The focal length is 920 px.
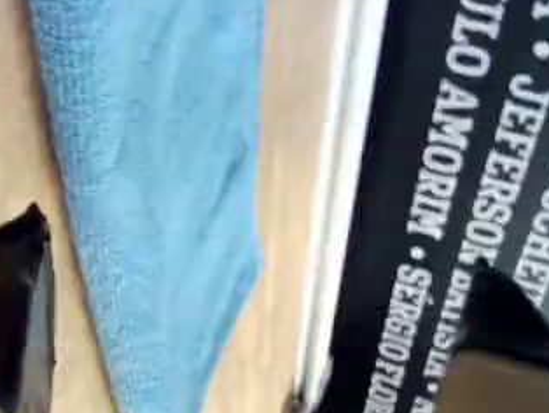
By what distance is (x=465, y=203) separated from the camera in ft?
2.329

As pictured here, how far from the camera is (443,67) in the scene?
0.637m

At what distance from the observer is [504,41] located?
0.610m

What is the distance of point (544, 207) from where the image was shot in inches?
27.11

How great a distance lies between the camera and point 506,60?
61.8cm

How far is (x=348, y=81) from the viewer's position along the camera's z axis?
0.581 meters

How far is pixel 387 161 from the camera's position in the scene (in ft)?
2.320
